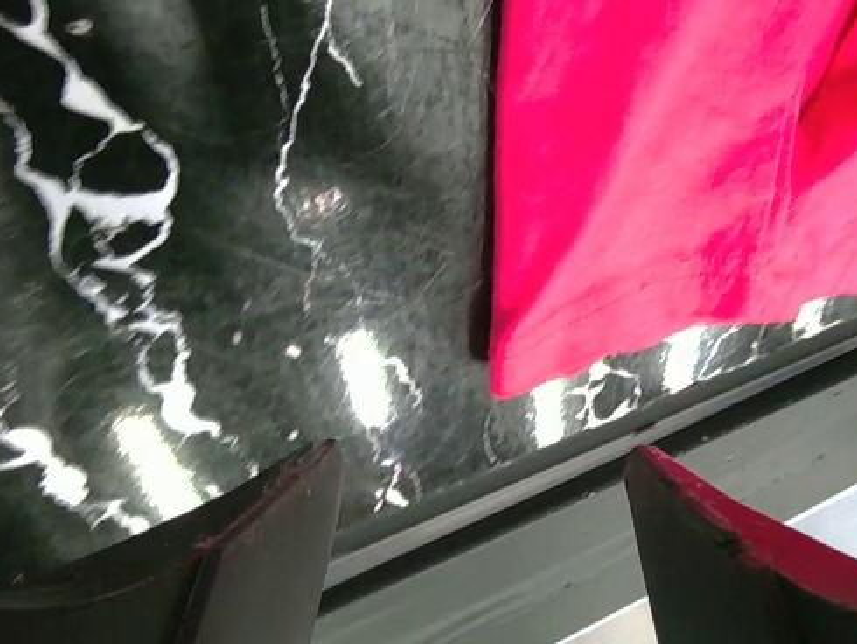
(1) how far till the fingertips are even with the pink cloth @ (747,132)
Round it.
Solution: 9 centimetres from the fingertips.
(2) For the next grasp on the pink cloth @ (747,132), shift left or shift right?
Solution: My answer: right.
